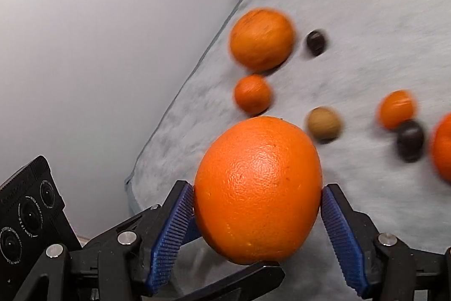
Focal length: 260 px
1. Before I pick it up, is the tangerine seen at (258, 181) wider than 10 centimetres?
no
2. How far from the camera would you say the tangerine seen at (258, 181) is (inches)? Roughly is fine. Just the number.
4
